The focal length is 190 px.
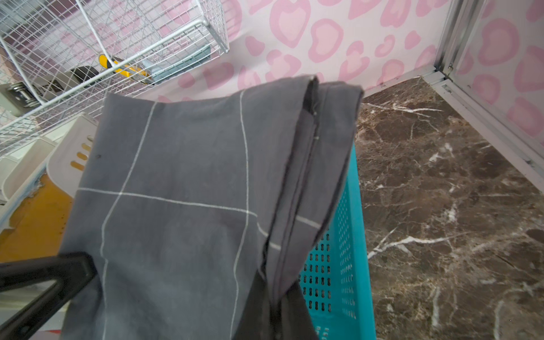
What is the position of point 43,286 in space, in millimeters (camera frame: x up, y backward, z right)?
(-58, -103, -123)

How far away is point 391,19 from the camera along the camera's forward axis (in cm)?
36.0

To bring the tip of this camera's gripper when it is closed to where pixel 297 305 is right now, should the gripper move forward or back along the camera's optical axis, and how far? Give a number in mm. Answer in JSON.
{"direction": "back", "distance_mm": 27}

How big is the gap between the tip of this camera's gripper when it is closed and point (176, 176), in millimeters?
89

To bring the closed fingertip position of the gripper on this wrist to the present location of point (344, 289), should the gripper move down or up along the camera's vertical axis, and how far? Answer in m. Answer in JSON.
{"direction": "down", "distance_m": 0.091}

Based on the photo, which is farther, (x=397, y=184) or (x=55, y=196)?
(x=397, y=184)

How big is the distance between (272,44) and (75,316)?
419mm

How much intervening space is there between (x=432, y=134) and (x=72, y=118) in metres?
0.55

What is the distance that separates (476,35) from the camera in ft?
1.19

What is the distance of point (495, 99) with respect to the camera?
0.37 meters

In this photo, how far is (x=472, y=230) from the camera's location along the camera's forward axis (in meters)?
0.26

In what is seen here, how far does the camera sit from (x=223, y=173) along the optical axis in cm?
12.1

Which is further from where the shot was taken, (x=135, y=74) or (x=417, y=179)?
(x=417, y=179)

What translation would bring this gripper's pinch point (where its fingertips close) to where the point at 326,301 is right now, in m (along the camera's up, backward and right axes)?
(-0.123, -0.177, 0.080)

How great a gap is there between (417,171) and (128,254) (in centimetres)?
39.4

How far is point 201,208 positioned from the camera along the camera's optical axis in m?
0.12

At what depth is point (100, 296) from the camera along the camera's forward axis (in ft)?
0.40

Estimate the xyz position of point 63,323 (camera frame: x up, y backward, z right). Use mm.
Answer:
(-91, -122, -132)

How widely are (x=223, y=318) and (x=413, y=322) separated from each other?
259 millimetres

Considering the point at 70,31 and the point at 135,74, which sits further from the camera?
the point at 70,31

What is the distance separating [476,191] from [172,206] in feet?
1.30

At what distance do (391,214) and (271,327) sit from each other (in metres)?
0.31

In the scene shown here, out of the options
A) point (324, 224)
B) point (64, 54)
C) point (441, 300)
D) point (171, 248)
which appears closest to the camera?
point (324, 224)

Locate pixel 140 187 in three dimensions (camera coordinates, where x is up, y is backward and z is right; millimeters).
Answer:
(-11, -132, -90)

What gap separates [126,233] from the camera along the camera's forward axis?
12.5 centimetres

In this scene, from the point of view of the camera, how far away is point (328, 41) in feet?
1.23

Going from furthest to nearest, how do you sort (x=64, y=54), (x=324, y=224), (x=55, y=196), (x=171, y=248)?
(x=64, y=54) > (x=55, y=196) > (x=171, y=248) > (x=324, y=224)
